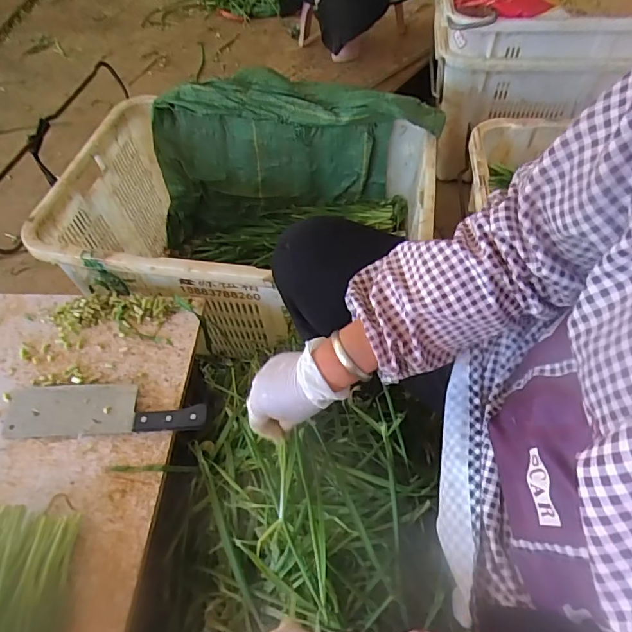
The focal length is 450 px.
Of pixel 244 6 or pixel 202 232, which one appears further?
pixel 244 6

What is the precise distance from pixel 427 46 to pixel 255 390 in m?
1.236

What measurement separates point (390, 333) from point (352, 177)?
2.237 ft

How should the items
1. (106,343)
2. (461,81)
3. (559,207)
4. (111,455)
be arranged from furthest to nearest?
(461,81) → (106,343) → (111,455) → (559,207)

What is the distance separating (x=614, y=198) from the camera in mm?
285

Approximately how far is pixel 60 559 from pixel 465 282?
50.2cm

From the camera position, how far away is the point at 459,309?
0.401 meters

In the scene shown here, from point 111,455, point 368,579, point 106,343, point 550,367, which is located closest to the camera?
point 550,367

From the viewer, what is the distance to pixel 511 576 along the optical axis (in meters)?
0.362

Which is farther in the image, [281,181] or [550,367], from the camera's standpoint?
[281,181]

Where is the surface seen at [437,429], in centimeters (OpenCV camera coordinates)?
(16.3, 15.3, 61.3)

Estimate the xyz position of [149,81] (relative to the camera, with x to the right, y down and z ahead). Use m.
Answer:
(-0.564, -0.792, 1.537)

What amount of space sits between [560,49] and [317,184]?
60.4 centimetres

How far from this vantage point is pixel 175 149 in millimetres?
926

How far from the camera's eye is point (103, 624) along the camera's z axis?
1.516ft

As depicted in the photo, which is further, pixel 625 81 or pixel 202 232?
pixel 202 232

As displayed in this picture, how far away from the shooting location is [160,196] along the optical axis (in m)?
1.075

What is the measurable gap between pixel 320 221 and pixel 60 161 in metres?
1.218

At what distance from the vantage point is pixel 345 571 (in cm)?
51.3

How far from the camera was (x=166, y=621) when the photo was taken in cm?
57.8

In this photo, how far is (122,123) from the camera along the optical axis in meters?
0.905

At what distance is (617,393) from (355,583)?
389 millimetres

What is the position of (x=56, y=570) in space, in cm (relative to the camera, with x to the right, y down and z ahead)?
(-27.2, 26.6, 47.6)
